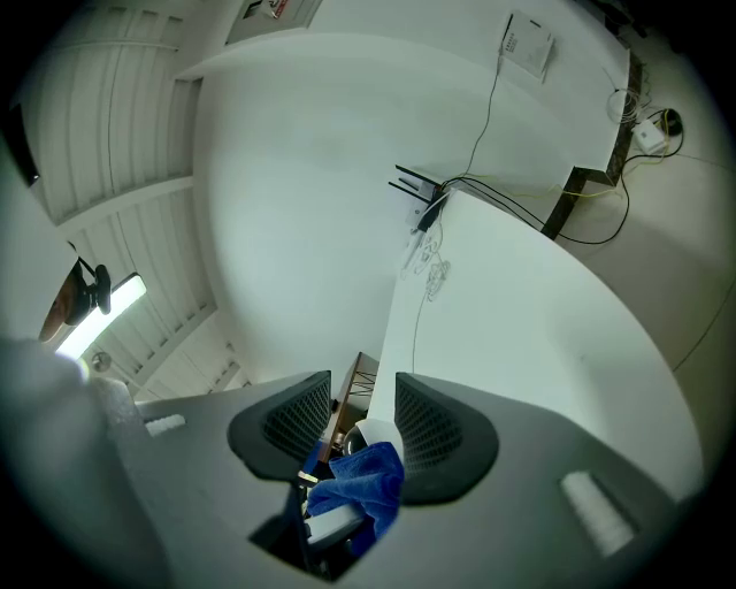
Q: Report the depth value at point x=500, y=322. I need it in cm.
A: 16.5 centimeters
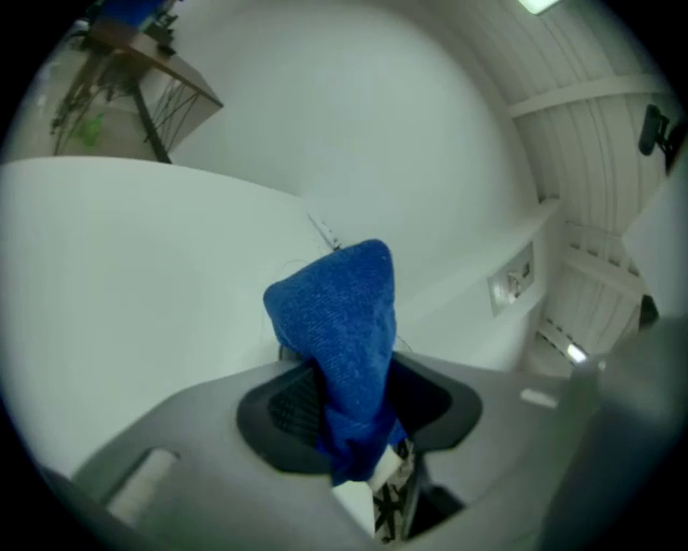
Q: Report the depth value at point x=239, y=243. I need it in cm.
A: 25.5 centimeters
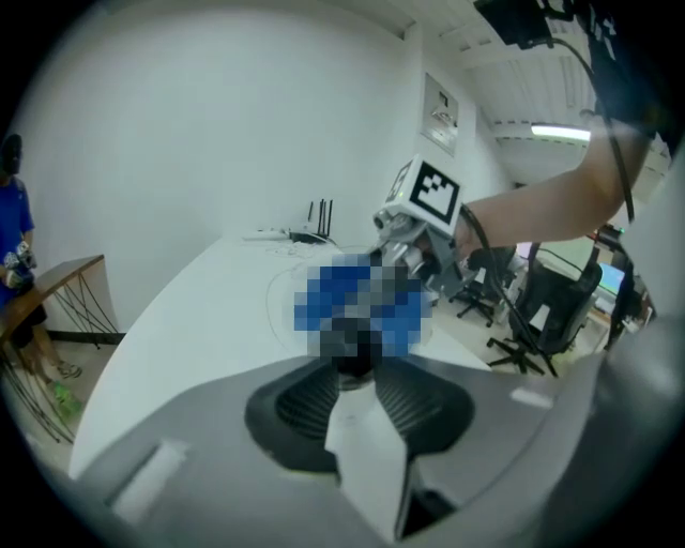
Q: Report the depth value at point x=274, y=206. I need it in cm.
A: 81.9 centimeters
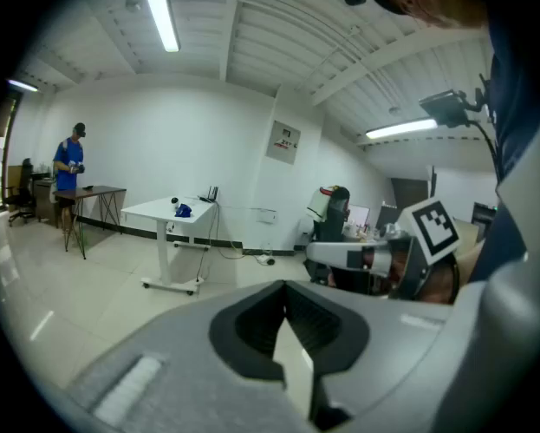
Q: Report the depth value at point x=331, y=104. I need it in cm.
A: 167.0 centimeters
